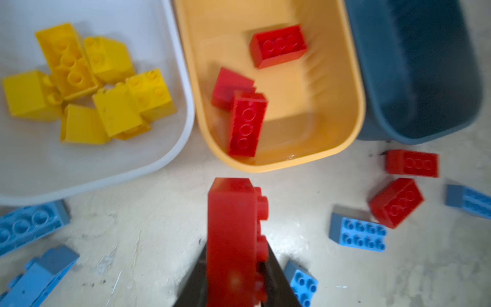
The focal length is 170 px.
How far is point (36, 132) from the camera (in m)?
0.17
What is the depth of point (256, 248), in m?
0.07
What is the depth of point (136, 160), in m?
0.18
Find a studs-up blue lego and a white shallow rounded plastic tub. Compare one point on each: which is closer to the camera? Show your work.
Studs-up blue lego: pixel (357, 233), depth ≈ 20.9 cm
White shallow rounded plastic tub: pixel (48, 171), depth ≈ 17.2 cm
Comparison: 17.2 < 20.9
Closer: white shallow rounded plastic tub
